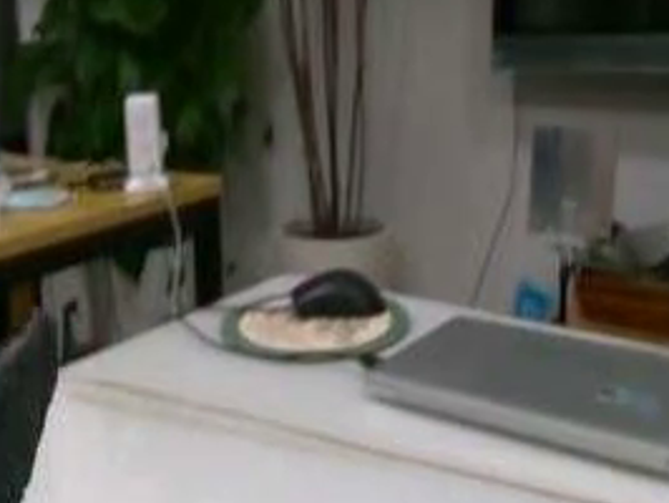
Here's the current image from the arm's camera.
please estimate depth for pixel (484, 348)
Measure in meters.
0.792
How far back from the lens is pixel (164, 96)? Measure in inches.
106.8
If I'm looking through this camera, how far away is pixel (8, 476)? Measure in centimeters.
10.0
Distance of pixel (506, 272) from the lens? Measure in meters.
2.619
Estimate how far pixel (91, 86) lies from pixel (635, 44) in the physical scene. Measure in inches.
65.3
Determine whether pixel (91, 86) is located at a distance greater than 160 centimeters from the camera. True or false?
True
